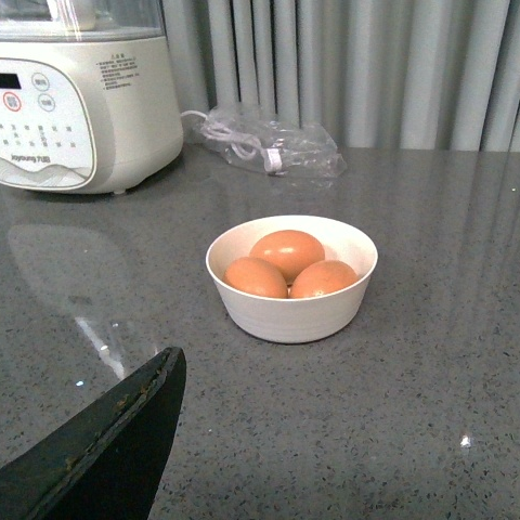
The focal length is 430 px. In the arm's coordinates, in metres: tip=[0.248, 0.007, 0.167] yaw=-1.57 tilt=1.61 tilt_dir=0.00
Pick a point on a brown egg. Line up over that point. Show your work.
Brown egg: at (248, 275)
Going straight down, the gripper lands: below the picture
Error right in the picture ≈ -0.056 m
Error up in the picture ≈ 0.171 m
Picture right, in the arm's axes = (cos(yaw), sin(yaw)) = (cos(-1.57), sin(-1.57)) = (0.001, -1.000)
Picture up, in the arm's axes = (-sin(yaw), cos(yaw)) = (1.000, 0.001)
Move = error right × picture right + error up × picture up = -0.056 × (0.001, -1.000) + 0.171 × (1.000, 0.001) = (0.171, 0.056) m
Goal = tip + move = (0.248, 0.007) + (0.171, 0.056) = (0.419, 0.063) m
Distance to move = √(0.171² + 0.056²) = 0.180 m
Already lined up (within 0.02 m)? 0.180 ≥ 0.02, so no
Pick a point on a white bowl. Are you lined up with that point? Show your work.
White bowl: at (303, 320)
Going straight down, the gripper lands: below the picture
Error right in the picture ≈ -0.019 m
Error up in the picture ≈ 0.146 m
Picture right, in the arm's axes = (cos(yaw), sin(yaw)) = (cos(-1.57), sin(-1.57)) = (0.001, -1.000)
Picture up, in the arm's axes = (-sin(yaw), cos(yaw)) = (1.000, 0.001)
Move = error right × picture right + error up × picture up = -0.019 × (0.001, -1.000) + 0.146 × (1.000, 0.001) = (0.146, 0.019) m
Goal = tip + move = (0.248, 0.007) + (0.146, 0.019) = (0.394, 0.026) m
Distance to move = √(0.146² + 0.019²) = 0.147 m
Lined up (within 0.02 m)? 0.147 ≥ 0.02, so no
